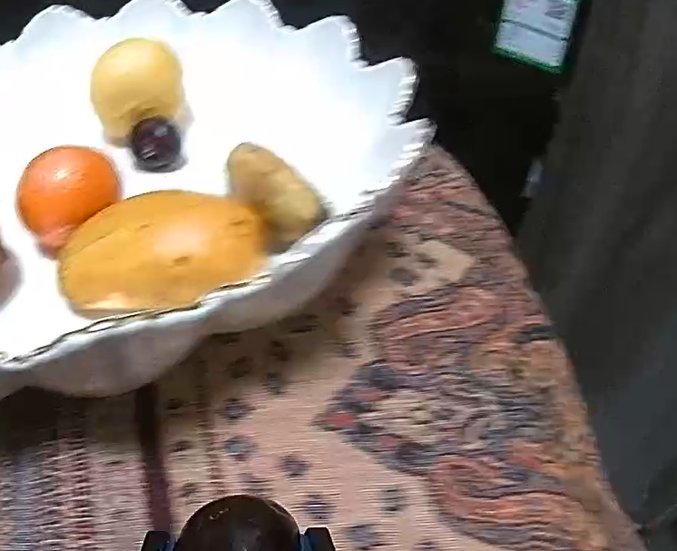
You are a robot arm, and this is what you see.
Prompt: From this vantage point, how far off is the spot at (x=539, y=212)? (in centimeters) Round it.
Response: approx. 42cm

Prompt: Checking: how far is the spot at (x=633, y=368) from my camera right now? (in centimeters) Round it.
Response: approx. 46cm

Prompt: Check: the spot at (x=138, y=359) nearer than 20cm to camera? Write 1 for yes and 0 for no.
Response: 1

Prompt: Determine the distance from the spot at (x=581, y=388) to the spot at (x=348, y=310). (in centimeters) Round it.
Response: approx. 38cm

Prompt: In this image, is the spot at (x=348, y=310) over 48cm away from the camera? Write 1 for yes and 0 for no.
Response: 0

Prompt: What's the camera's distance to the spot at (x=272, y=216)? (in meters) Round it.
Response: approx. 0.19m

